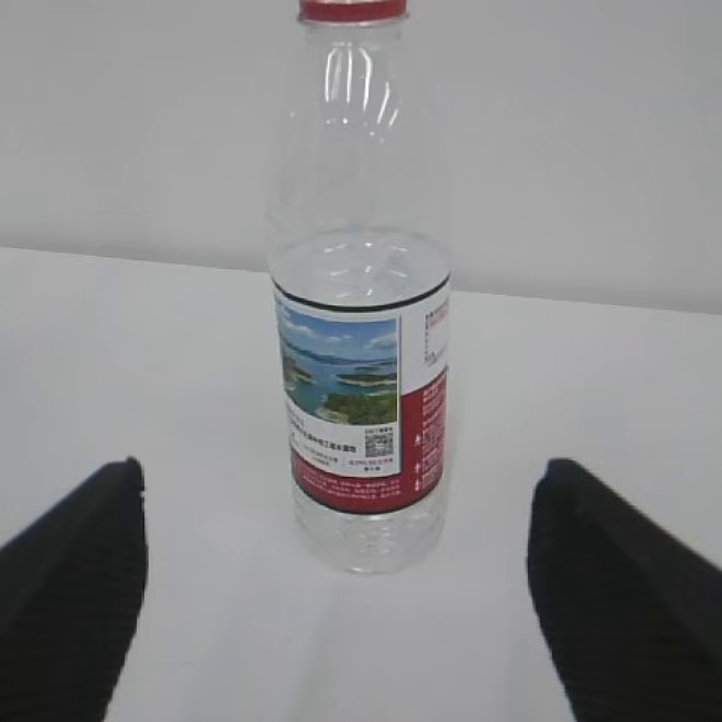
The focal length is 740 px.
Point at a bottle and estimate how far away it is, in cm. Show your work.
Position in the image: (358, 301)
Endpoints: (274, 287), (450, 287)
Span in pixels = 450 - 274 = 176 px
Physical span ≈ 5.9 cm
Distance from the camera = focal length * physical span / span in pixels = 740 * 5.9 / 176 = 24.8 cm
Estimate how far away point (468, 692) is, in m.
0.257
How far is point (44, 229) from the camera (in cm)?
59.3
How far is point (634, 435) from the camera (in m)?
0.369
